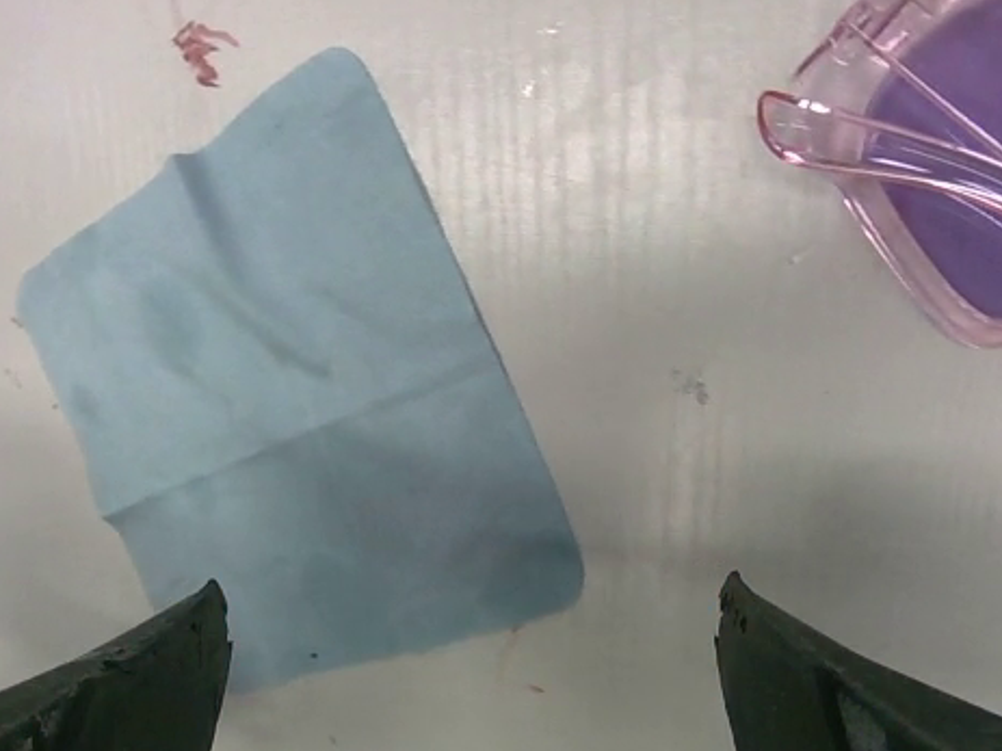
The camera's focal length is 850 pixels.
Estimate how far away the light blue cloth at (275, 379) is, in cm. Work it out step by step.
Physical size: about 13.5 cm
Opposite edges: (176, 157), (396, 651)
Apparent size = sqrt((396 - 176)^2 + (651 - 157)^2) = 541 px
Distance = focal length * physical size / apparent size = 850 * 13.5 / 541 = 21.2 cm
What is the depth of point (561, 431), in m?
0.184
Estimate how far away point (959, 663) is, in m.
0.162
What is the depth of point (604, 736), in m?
0.201
